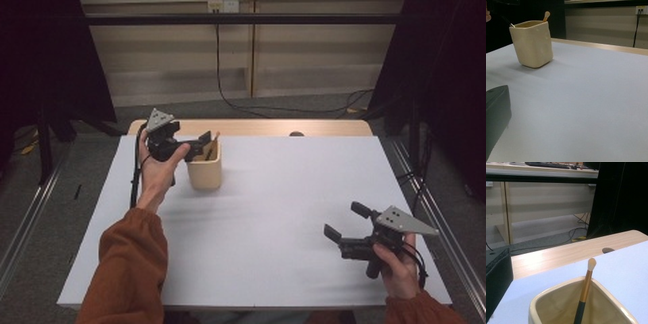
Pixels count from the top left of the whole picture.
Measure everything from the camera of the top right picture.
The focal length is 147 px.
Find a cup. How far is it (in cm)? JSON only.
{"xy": [531, 42], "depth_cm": 36.0}
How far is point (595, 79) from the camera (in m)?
0.321
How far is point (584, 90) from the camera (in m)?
0.291
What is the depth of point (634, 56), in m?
0.398
